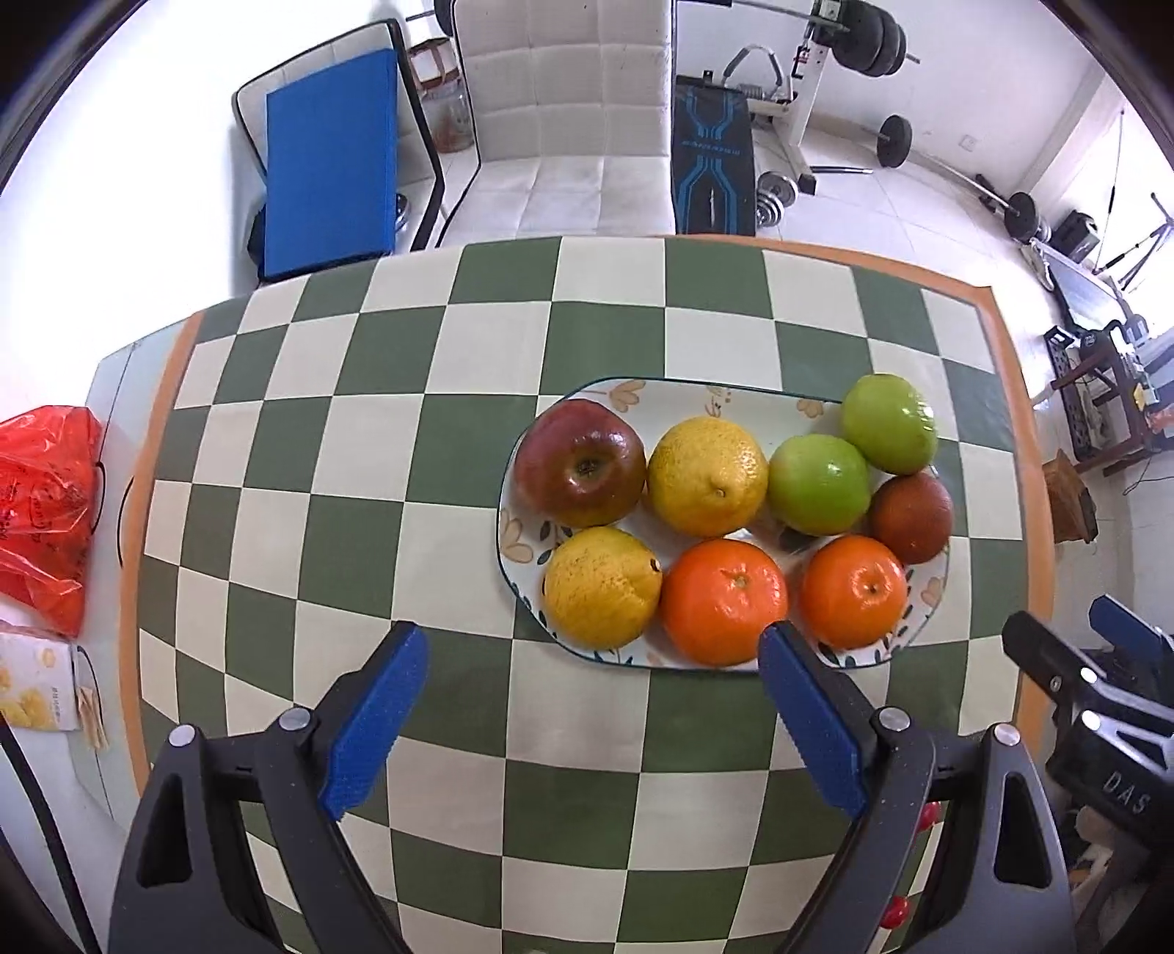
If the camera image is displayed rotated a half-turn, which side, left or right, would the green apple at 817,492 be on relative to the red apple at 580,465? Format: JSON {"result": "left"}
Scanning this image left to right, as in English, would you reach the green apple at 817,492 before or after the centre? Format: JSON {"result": "after"}
